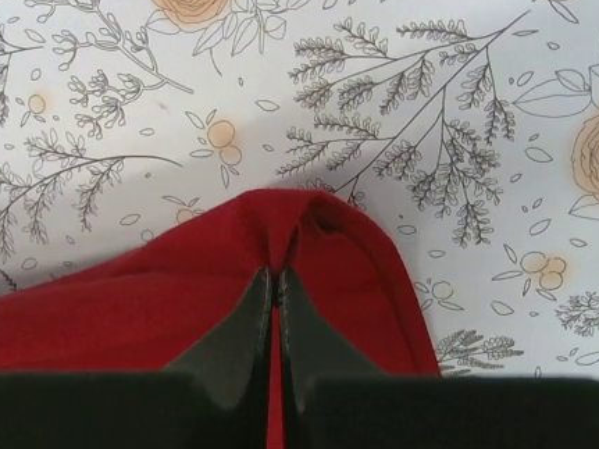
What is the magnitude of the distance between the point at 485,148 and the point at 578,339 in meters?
0.09

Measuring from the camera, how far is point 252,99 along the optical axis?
0.23 metres

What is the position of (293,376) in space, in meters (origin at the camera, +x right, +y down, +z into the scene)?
(-0.001, 0.022, 0.079)

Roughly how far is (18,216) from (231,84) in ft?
0.44

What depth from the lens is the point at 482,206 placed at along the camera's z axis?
0.21 m

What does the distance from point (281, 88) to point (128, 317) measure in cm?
10.8

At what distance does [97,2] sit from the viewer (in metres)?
0.23

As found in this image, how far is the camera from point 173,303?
187 millimetres

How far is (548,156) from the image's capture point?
0.20 meters

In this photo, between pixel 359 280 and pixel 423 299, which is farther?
pixel 423 299

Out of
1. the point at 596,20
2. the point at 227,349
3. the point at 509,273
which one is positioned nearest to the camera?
the point at 227,349

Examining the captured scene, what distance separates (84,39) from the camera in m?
0.24

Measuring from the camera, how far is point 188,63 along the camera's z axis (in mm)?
229

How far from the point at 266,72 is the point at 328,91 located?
0.03m

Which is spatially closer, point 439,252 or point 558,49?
point 558,49

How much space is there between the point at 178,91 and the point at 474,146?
0.409ft

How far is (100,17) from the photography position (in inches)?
9.17

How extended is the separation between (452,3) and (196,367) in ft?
0.56

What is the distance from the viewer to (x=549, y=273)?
0.22 m

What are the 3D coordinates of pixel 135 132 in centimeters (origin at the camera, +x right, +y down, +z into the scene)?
(-7.4, -4.1, 24.3)

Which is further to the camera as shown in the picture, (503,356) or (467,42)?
(503,356)

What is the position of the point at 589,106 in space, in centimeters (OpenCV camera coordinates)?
(10.4, -4.3, 19.8)

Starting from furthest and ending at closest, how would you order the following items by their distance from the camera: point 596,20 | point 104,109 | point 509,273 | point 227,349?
point 104,109 → point 509,273 → point 596,20 → point 227,349
